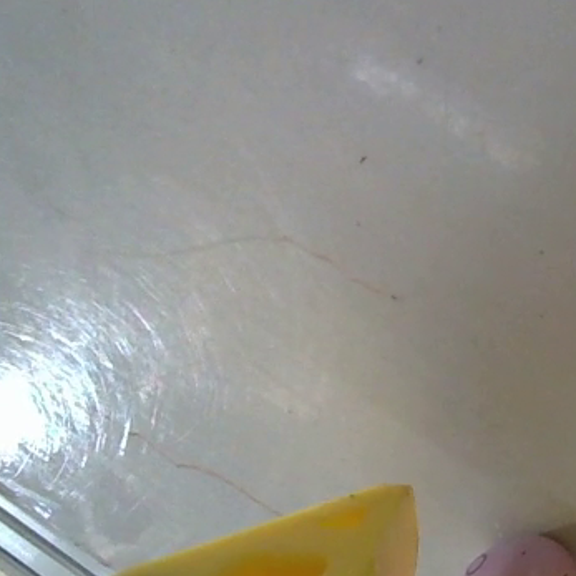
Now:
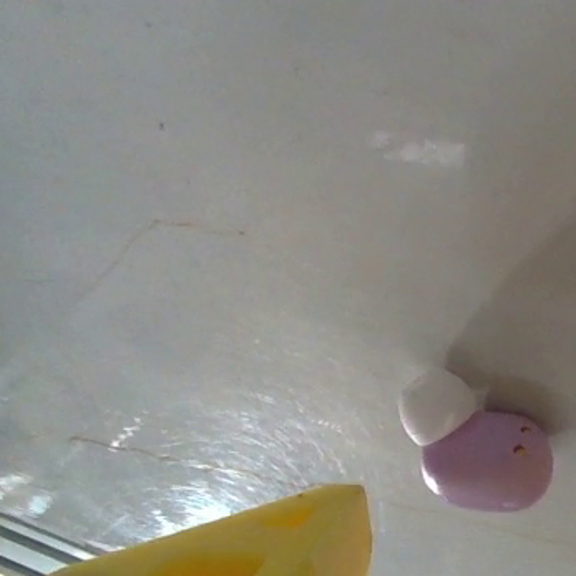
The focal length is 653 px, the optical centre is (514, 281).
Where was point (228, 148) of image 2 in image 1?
[436, 220]
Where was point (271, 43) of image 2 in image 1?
[571, 157]
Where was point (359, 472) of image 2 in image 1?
hidden
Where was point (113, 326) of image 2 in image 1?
[154, 300]
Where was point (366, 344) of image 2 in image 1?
[477, 451]
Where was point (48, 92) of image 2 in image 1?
[225, 57]
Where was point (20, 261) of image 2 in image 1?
[65, 190]
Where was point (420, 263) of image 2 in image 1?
out of view
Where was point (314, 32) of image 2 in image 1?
out of view
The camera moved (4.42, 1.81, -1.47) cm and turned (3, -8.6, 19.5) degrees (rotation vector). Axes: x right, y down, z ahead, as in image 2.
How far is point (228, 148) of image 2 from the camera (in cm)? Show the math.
Same point in image 1: (436, 220)
Lens distortion: small
Without the rotation = (436, 220) rotated by (-3, 8.6, -19.5) degrees = (523, 267)
Disparity in x = 523 - 228 = 295 px
Pixels from centre = 523 - 514 = 9 px
Depth = (focal length * move right - pixels from centre * move ahead) / disparity = (653 * 4.42 - 9 * (-1.47)) / 295 = (2886.26 - (-13.23)) / 295 = 2899.49 / 295 = 9.8 cm
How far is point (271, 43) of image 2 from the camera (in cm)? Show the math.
Same point in image 1: (571, 157)
Lens distortion: small
Without the rotation = (571, 157) rotated by (-3, 8.6, -19.5) degrees = (629, 161)
Disparity in x = 629 - 271 = 358 px
Pixels from centre = 629 - 514 = 115 px
Depth = (focal length * move right - pixels from centre * move ahead) / disparity = (653 * 4.42 - 115 * (-1.47)) / 358 = (2886.26 - (-169.05)) / 358 = 3055.31 / 358 = 8.5 cm
